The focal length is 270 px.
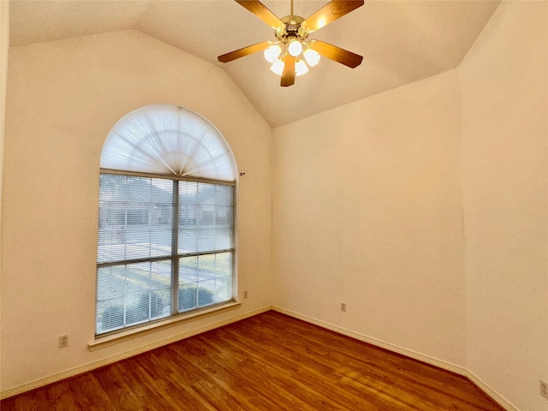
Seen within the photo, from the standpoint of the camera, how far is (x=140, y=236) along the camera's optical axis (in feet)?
10.2

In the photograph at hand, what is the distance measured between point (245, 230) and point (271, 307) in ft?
4.51

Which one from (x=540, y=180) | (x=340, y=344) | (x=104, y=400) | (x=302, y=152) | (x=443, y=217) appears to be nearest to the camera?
(x=540, y=180)

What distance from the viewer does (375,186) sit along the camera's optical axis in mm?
3232

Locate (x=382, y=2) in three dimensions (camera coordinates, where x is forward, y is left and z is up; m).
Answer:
(2.39, -0.96, 1.80)

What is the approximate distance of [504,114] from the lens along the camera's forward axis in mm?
2156

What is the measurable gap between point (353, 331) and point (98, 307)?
2921mm

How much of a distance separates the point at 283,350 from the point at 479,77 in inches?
131

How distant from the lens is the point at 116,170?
9.60ft

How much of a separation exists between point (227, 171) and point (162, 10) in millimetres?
1971

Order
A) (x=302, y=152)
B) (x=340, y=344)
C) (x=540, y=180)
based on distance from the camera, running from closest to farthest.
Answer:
1. (x=540, y=180)
2. (x=340, y=344)
3. (x=302, y=152)

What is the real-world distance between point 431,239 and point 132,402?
3104mm

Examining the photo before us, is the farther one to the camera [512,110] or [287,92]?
[287,92]

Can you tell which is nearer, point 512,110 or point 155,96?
point 512,110

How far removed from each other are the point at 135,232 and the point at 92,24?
2.10 metres

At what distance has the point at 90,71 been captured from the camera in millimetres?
2727

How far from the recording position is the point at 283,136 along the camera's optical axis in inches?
170

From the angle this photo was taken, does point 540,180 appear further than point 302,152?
No

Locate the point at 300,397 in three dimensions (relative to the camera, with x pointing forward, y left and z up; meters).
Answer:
(2.27, -0.22, -1.61)

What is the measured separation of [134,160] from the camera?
3.08 meters

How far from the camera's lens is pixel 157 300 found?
3.27m

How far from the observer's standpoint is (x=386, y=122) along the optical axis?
3150 millimetres

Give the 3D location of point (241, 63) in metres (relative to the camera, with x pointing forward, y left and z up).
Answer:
(3.61, 0.44, 1.89)
